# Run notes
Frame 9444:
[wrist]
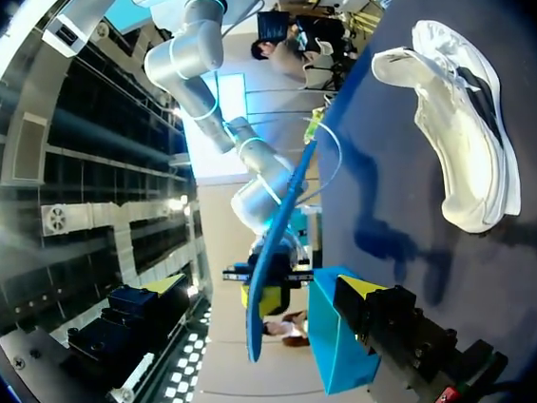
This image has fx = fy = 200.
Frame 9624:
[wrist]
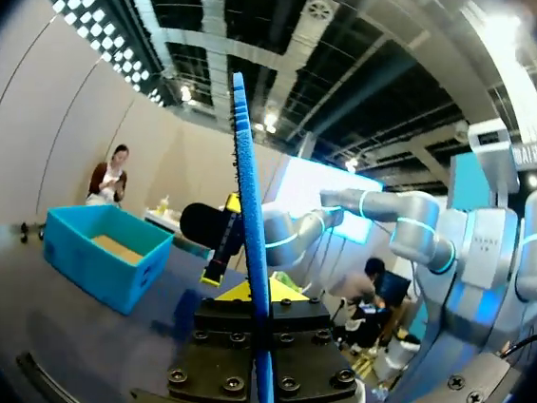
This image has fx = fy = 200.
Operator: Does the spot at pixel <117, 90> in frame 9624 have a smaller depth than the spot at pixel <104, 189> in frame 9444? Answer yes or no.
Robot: Yes
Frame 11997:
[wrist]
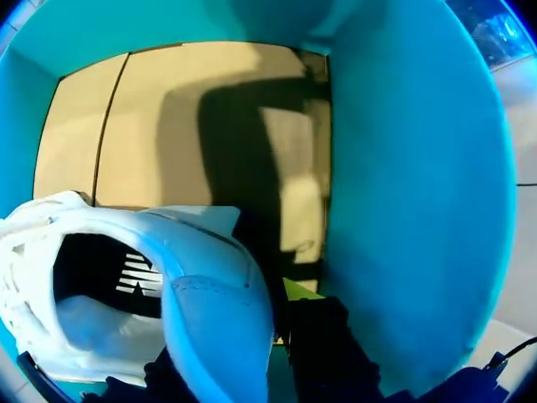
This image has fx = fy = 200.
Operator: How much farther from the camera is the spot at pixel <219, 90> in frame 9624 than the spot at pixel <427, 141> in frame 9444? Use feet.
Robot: 16.5
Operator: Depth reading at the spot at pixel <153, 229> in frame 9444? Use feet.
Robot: 16.1
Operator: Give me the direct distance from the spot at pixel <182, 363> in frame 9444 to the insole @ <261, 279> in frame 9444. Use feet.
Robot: 19.7
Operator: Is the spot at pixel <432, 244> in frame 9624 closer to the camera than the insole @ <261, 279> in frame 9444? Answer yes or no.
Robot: No
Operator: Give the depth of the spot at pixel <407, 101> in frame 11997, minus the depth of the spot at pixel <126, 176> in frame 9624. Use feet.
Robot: -5.9
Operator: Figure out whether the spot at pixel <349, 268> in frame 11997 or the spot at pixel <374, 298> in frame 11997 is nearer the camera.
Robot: spot at pixel <374, 298> in frame 11997
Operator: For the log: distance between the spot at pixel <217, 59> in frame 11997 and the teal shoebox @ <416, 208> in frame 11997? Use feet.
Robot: 0.6
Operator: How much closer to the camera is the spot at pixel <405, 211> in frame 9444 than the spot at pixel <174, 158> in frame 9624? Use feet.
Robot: 7.0
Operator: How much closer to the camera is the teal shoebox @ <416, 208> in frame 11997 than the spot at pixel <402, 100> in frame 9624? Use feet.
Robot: 11.3
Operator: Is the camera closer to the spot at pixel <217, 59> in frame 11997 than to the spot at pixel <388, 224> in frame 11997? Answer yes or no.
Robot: No
